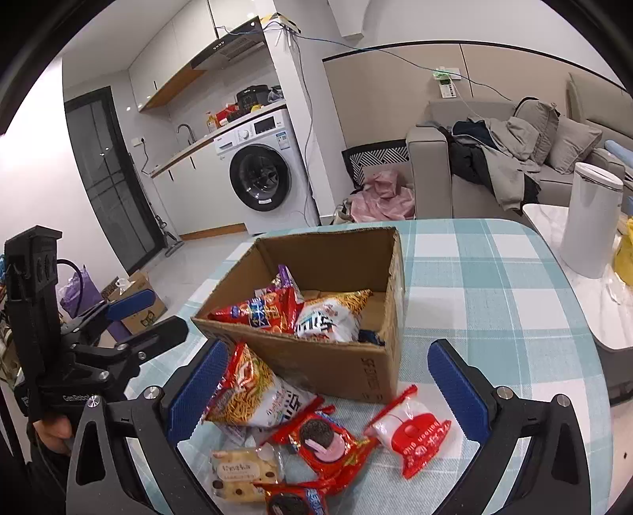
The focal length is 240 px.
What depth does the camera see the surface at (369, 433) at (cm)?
approximately 18 cm
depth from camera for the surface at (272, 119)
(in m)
approximately 1.35 m
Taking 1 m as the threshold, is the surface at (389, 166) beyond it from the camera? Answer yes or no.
yes
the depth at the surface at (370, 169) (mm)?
approximately 1977 mm
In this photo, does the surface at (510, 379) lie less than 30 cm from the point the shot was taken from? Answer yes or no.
yes
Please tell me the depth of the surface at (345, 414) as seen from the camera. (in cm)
approximately 22 cm
